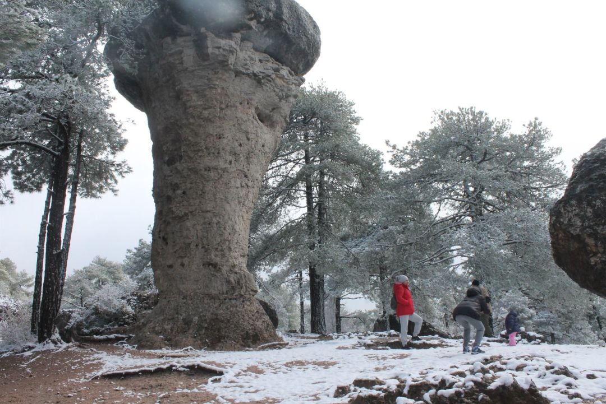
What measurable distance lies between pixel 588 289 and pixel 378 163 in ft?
39.9

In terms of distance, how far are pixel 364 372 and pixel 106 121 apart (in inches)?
331

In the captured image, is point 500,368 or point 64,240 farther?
point 64,240

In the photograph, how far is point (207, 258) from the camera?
9047 millimetres

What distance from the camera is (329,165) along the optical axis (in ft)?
48.1

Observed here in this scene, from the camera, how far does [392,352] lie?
7.05 m

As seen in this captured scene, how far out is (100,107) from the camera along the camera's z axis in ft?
30.3

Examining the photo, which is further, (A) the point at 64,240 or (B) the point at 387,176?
(B) the point at 387,176

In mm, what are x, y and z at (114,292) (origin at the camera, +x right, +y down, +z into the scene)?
(-5537, 2674, 11508)

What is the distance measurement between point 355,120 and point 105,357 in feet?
44.5

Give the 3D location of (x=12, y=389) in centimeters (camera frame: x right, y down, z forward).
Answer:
(-393, 255, 530)

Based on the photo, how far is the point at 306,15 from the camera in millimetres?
11906

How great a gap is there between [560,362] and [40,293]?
1161cm

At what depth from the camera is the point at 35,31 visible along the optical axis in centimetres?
690

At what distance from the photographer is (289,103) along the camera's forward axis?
11930mm

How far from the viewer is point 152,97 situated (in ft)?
35.8

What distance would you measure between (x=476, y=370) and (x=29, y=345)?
928cm

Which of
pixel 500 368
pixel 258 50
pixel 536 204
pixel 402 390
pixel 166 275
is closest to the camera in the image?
pixel 402 390

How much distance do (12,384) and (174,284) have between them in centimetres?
364

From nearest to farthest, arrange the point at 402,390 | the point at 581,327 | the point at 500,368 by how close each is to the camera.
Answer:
the point at 402,390 < the point at 500,368 < the point at 581,327

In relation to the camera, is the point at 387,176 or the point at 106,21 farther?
the point at 387,176

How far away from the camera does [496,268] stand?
40.6 feet

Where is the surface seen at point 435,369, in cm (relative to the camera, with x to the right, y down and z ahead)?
(145, 183, 428)
